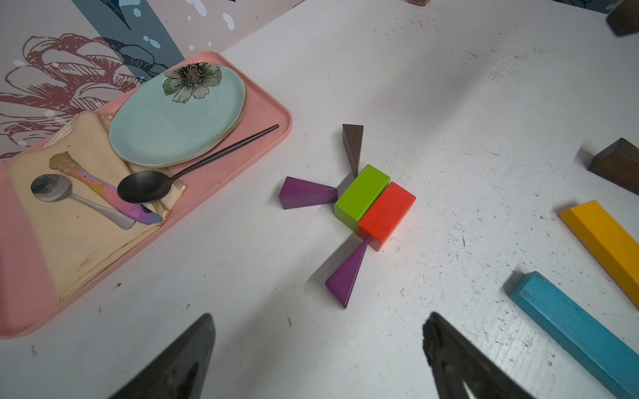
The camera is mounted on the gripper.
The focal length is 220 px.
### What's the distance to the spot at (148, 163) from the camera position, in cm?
~28.5 cm

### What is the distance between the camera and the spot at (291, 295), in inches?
~8.7 in

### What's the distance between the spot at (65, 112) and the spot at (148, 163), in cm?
~20.1 cm

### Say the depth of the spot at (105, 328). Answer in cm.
~22.2 cm

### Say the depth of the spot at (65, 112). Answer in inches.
~13.6 in

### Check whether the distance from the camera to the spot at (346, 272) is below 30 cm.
yes

